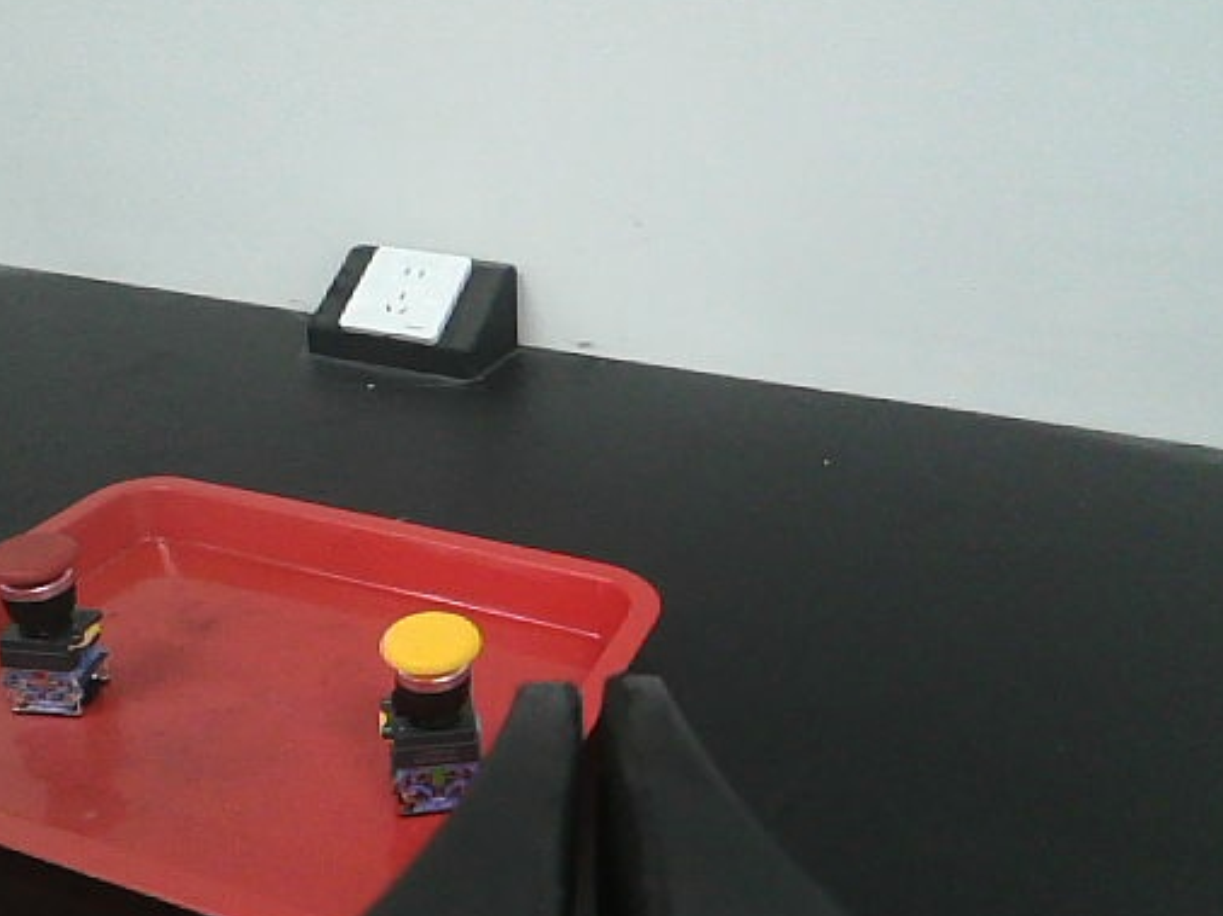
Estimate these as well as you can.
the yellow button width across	1.5 in.
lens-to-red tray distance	19.6 in.
